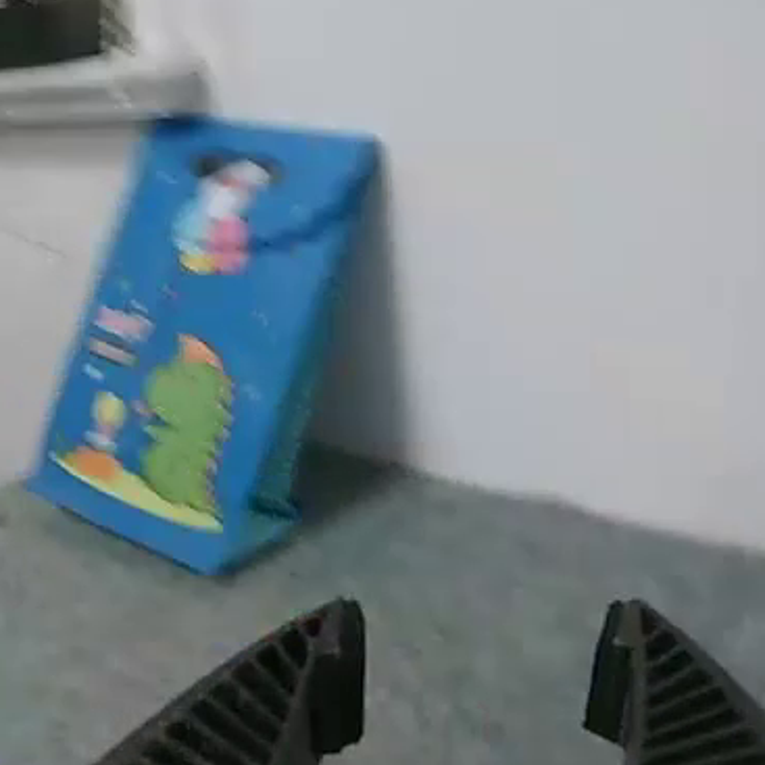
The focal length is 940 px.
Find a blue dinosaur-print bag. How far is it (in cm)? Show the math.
Pixel: (205, 340)
Endpoints: (147, 548), (277, 128)
Size in pixels = sqrt((277 - 147)**2 + (548 - 128)**2) = 440 px
True size ~ 26.2 cm
Depth = focal length * true size / size in pixels = 940 * 26.2 / 440 = 56.0 cm
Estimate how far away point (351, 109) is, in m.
0.537
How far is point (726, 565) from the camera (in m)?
0.486
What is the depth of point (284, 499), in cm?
55.2
